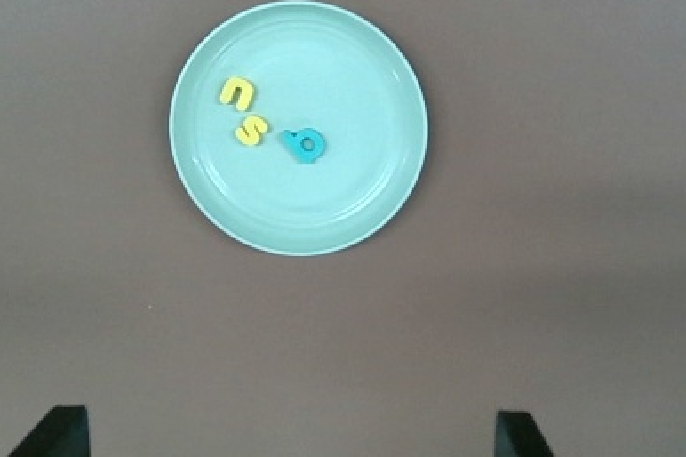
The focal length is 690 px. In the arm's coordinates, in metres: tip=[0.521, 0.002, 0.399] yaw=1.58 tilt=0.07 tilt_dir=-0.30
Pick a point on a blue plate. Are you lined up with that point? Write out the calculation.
Blue plate: at (326, 73)
Spot straight below the gripper: (336, 159)
Gap right in the image ≈ -0.006 m
Gap up in the image ≈ 0.068 m
Image right, in the arm's axes = (cos(yaw), sin(yaw)) = (cos(1.58), sin(1.58)) = (-0.009, 1.000)
Image up, in the arm's axes = (-sin(yaw), cos(yaw)) = (-1.000, -0.009)
Move = gap right · image right + gap up · image up = -0.006 · (-0.009, 1.000) + 0.068 · (-1.000, -0.009) = (-0.068, -0.007) m
New position = tip + move = (0.521, 0.002) + (-0.068, -0.007) = (0.453, -0.005) m
Length of the move = √((-0.068)² + (-0.007)²) = 0.068 m
Lined up (within 0.02 m)? 0.068 ≥ 0.02, so no
